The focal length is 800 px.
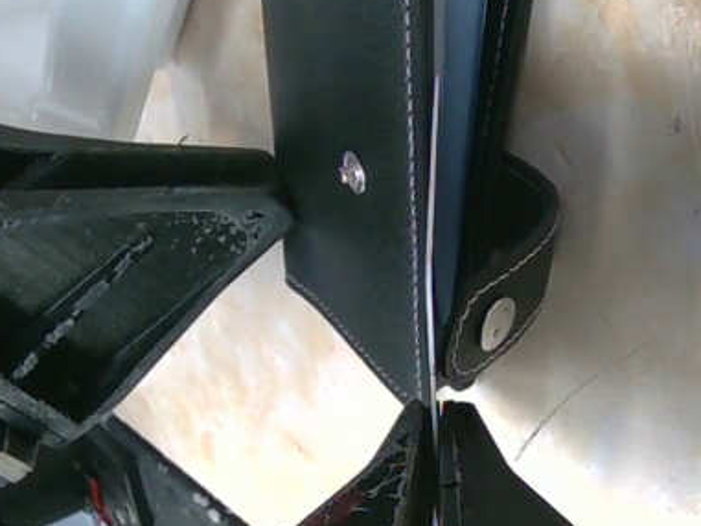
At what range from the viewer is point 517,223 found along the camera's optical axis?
6.12 inches

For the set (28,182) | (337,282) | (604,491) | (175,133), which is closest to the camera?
(604,491)

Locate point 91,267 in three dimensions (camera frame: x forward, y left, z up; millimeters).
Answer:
(207, 63, -1)

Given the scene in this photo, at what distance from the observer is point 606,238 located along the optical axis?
5.78 inches

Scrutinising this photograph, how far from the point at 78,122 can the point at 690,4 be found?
0.189 meters

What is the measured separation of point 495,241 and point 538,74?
33 millimetres

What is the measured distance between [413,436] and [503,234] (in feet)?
0.179

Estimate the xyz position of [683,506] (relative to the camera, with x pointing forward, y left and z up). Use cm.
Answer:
(14.8, -6.6, -4.8)

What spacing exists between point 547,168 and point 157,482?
363mm

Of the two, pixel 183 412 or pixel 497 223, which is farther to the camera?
pixel 183 412

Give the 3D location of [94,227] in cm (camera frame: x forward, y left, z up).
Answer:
(20.2, 6.0, 0.8)

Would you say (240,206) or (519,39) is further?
(240,206)

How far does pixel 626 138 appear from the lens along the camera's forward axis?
137mm

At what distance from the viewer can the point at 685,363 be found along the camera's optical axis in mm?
139

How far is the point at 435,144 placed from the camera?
141 millimetres

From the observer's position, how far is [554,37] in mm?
144

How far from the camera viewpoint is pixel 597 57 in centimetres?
13.8

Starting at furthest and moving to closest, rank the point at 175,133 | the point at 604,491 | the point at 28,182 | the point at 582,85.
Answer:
the point at 175,133 > the point at 28,182 > the point at 604,491 > the point at 582,85

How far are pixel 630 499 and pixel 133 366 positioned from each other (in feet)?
0.426

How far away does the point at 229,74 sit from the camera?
0.253 meters

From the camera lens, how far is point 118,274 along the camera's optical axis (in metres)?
0.209

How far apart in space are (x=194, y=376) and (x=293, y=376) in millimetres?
96
